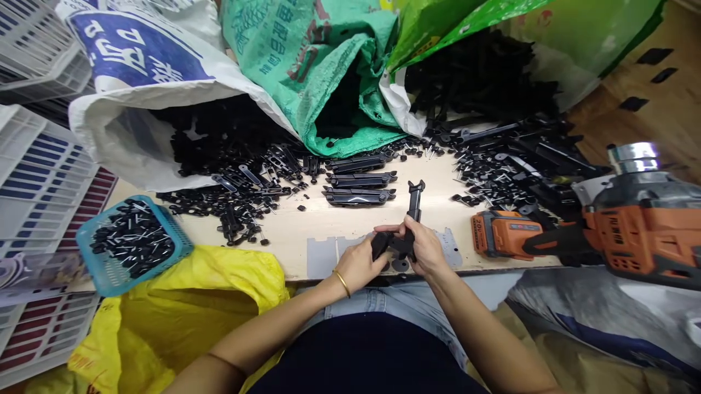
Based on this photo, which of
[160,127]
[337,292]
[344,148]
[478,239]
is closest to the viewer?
[337,292]

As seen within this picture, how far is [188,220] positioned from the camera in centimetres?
44.4

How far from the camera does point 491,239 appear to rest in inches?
12.20

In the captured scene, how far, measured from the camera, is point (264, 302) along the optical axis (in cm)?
32.4

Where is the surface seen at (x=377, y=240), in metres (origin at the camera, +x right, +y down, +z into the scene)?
(0.045, 0.086, 0.274)

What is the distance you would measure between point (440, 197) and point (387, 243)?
21.9 centimetres

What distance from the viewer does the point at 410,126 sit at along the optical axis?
0.418 meters

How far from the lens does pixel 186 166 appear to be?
47.6 centimetres

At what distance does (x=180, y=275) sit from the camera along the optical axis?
0.386 m

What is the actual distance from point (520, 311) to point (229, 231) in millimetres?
1138

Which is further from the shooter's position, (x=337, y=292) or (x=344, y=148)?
(x=344, y=148)

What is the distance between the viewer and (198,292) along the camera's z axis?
1.744 feet

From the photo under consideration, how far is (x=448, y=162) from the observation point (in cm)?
42.3

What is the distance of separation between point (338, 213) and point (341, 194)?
59mm

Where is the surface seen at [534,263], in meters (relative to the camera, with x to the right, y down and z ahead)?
(0.363, 0.165, 0.336)

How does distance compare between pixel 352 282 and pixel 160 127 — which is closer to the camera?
pixel 352 282

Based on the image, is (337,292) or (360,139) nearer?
(337,292)

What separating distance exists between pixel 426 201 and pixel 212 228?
528 mm

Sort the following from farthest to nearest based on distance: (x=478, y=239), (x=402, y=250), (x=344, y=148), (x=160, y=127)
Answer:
(x=160, y=127)
(x=344, y=148)
(x=478, y=239)
(x=402, y=250)

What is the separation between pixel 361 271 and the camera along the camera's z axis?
0.820 ft

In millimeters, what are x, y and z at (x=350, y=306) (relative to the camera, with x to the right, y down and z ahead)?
(3, 255, 311)

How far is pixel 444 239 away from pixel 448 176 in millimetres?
196

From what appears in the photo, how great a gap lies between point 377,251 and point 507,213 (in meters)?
0.262
